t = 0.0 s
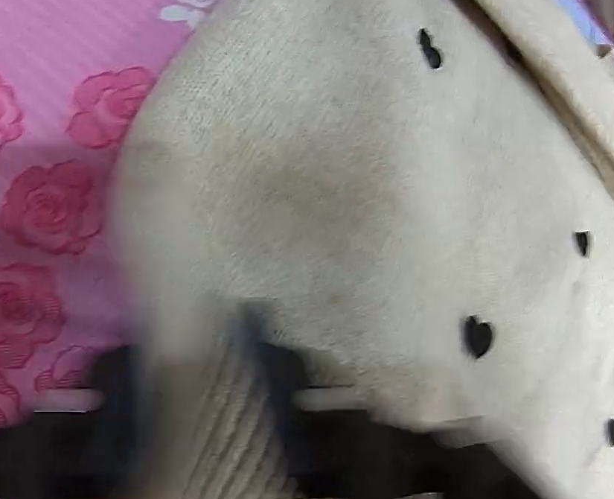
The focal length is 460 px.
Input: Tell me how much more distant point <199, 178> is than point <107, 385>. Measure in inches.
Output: 1.8
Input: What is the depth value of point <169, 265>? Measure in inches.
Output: 4.7
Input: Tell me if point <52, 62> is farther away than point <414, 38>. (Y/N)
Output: N
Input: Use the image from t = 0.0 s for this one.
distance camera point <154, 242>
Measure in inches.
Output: 4.7
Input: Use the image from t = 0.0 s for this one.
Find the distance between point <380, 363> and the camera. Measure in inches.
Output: 5.6
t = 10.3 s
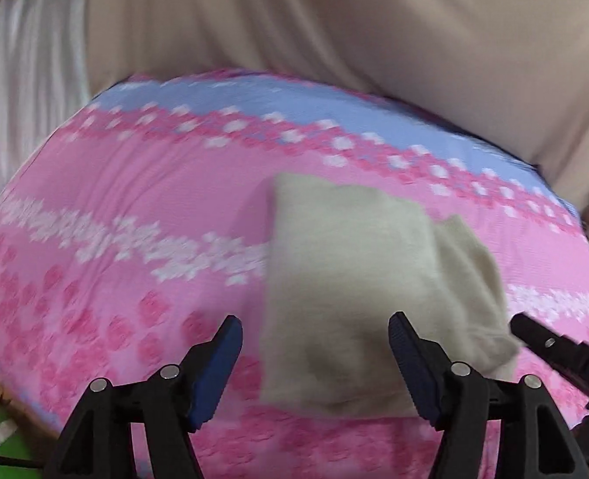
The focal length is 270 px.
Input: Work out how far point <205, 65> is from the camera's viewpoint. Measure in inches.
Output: 23.3
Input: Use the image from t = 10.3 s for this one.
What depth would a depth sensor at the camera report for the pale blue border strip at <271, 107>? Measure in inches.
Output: 19.4
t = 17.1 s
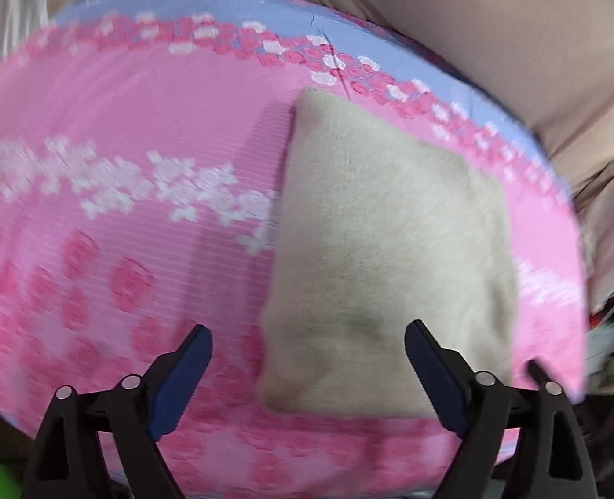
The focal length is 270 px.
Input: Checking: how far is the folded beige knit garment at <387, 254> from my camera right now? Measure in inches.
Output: 5.9
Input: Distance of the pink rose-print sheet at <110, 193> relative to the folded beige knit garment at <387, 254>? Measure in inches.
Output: 8.6
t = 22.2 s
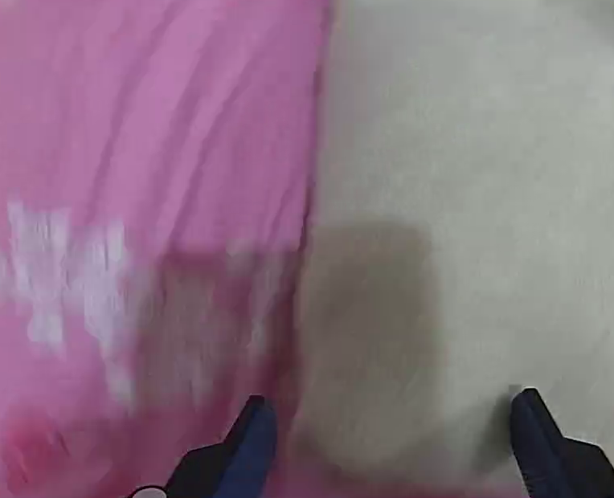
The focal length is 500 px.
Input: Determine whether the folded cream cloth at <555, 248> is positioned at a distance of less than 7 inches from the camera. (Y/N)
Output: Y
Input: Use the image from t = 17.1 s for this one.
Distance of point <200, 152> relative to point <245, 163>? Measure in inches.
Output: 1.7
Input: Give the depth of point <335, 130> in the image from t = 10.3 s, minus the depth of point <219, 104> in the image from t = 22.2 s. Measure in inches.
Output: 10.6
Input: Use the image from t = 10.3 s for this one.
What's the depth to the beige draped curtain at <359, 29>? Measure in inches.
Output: 17.0
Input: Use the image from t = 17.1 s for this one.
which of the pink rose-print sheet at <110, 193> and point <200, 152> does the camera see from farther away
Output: point <200, 152>
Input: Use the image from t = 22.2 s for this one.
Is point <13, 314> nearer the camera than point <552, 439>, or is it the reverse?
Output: point <552, 439>
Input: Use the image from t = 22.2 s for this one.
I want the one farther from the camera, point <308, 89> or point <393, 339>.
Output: point <308, 89>
